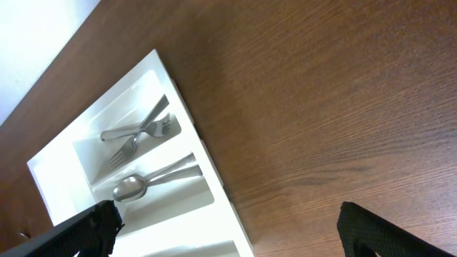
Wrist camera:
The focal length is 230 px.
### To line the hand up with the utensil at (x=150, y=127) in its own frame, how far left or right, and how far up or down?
12.8 cm left; 8.7 cm down

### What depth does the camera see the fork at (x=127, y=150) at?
~41.7 cm

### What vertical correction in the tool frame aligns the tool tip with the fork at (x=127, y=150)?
13.9 cm down

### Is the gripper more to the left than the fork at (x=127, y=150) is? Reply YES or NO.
NO

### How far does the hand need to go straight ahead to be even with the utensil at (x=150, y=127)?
~27.6 cm

